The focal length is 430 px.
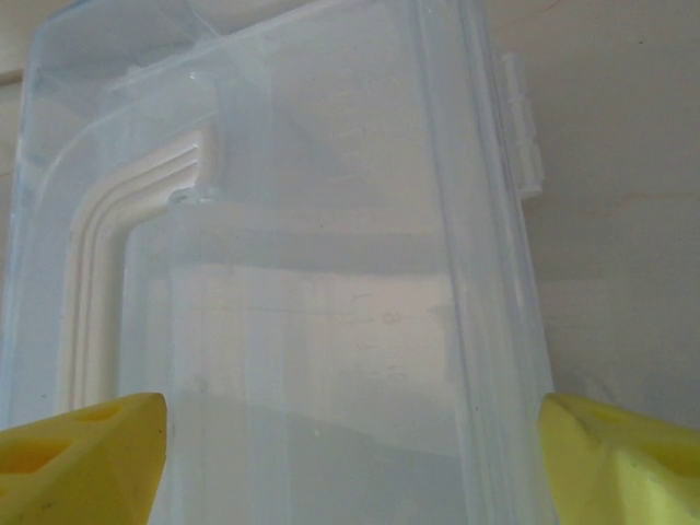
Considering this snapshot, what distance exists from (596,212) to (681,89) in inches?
2.50

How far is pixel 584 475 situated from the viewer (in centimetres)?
7.8

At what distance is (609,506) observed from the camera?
71 millimetres

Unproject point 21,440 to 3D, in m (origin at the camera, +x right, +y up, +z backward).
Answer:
(-0.055, -0.030, -0.071)

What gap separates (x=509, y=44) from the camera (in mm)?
213

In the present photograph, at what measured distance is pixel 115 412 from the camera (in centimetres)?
8.1

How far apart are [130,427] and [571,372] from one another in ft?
0.55

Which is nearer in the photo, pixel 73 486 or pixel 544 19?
pixel 73 486

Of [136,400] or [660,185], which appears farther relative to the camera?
[660,185]

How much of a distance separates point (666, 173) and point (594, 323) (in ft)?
0.23

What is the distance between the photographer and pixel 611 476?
2.75 inches

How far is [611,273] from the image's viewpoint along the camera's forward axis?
0.18 metres

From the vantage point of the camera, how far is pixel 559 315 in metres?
0.18

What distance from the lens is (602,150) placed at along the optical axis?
189 millimetres

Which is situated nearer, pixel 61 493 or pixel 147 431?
pixel 61 493

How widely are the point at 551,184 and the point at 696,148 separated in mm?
56

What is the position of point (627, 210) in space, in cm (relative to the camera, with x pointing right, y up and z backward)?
(11.9, 2.2, -18.2)
